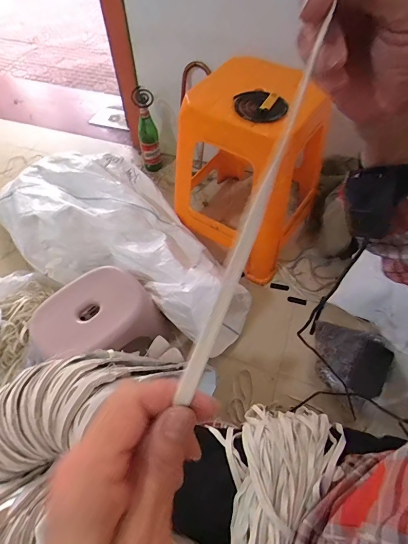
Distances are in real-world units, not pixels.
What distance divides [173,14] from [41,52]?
4.786 feet

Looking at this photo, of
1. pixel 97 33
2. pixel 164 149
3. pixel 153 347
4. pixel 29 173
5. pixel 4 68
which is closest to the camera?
pixel 153 347

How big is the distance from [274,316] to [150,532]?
92.3cm

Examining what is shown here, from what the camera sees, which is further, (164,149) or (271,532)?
(164,149)

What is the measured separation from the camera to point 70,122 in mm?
1655

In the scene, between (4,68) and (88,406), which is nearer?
(88,406)

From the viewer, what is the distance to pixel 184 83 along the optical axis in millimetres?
1166

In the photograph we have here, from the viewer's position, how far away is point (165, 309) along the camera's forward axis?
88.9 cm

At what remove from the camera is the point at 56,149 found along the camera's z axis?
4.690ft

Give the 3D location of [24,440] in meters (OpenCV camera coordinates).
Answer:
(-0.296, 0.278, 0.565)

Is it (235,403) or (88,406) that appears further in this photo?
(235,403)

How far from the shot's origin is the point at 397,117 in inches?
8.54

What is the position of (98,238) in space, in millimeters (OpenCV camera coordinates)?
(-300, -95, 979)

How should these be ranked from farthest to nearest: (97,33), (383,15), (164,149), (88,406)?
1. (97,33)
2. (164,149)
3. (88,406)
4. (383,15)

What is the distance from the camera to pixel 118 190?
3.432 ft

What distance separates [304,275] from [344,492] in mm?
778

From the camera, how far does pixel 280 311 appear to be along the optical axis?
1.042m

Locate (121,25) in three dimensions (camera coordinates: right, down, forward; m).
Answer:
(-0.258, -0.770, 1.072)

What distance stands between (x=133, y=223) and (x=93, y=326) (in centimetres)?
33.6

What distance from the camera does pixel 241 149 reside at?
0.794 m

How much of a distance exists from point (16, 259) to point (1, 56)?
165.3cm

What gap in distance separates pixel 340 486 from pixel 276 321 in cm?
64.0

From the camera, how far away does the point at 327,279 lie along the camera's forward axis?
3.601 feet
